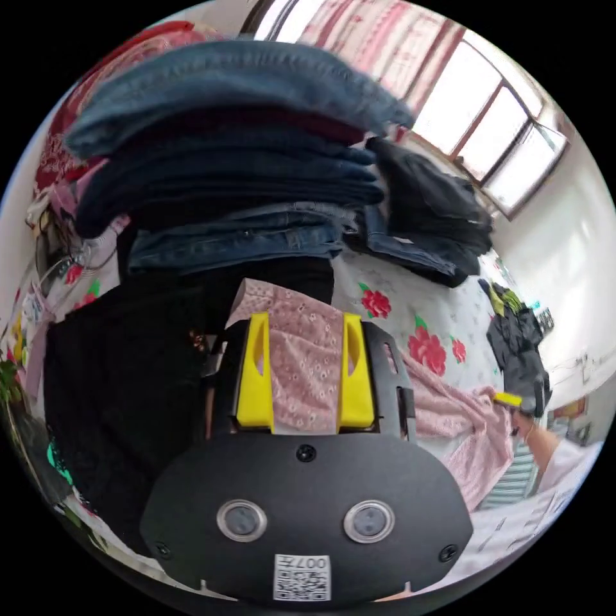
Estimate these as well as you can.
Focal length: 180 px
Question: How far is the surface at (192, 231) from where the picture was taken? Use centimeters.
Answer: 16.5 centimeters from the camera.

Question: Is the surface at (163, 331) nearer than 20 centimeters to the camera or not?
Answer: Yes.

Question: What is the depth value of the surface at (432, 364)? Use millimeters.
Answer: 359 millimeters from the camera.

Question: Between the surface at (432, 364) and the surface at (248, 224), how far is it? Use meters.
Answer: Around 0.457 meters, point to point.

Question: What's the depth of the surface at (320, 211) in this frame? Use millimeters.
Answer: It's 222 millimeters away.

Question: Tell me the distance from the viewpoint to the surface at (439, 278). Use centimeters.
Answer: Roughly 49.8 centimeters from the viewpoint.

